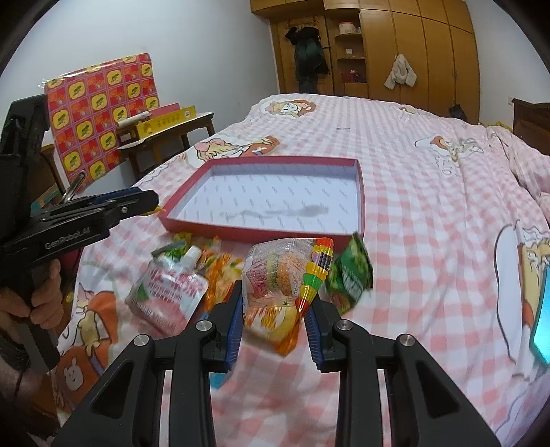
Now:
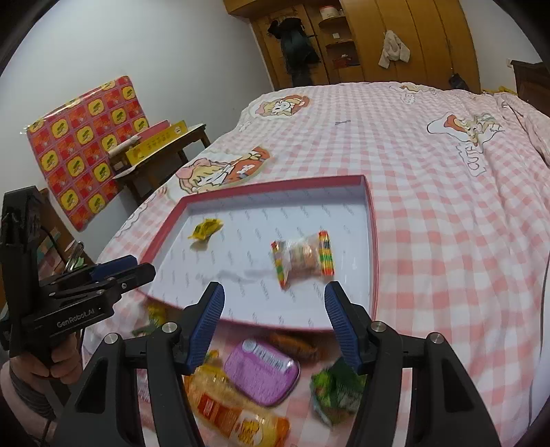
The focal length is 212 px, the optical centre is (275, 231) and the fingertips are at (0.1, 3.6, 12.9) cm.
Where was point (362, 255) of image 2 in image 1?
[352, 208]
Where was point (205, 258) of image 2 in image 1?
[229, 202]
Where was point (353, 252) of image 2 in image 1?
[346, 205]
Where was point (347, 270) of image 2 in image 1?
[341, 214]
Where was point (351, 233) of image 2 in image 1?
[345, 196]
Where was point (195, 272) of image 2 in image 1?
[219, 211]
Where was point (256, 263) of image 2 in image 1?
[274, 206]
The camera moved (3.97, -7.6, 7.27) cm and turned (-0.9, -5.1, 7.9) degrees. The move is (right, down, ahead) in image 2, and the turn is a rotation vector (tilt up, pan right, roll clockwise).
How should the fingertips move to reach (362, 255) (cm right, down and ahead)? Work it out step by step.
In image 1: (352, 208)
Lens distortion: too large to triangulate
Estimated depth ≈ 19.4 cm
Right of the camera ≈ 8.5 cm
Down from the camera ≈ 2.4 cm
From the fingertips = (right, down, depth) - fingertips = (8.5, 2.4, 19.4) - (0.1, 3.6, 12.9) = (8.4, -1.2, 6.5) cm
Would closing now pinch that exact spot? no
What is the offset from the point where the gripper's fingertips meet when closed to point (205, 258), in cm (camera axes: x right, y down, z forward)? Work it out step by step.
In image 1: (229, 202)
Lens distortion: small
Without the rotation = (229, 202) rotated by (0.9, 5.1, -7.9) degrees = (245, 204)
Parallax in y = 204 - 258 = -54 px
Pixels from centre = 204 - 231 = -27 px
Depth = (focal length · move down - pixels from centre · move ahead) / parallax = (212 · (-7.6) - (-27) · 7.27) / (-54) = (-1611.2 - (-196.29)) / (-54) = -1414.91 / (-54) = 26.2 cm
Right of the camera ≈ -9.0 cm
Down from the camera ≈ 3.5 cm
From the fingertips = (right, down, depth) - fingertips = (-9.0, 3.5, 26.2) - (0.1, 3.6, 12.9) = (-9.1, -0.1, 13.3) cm
Would closing now pinch that exact spot? no
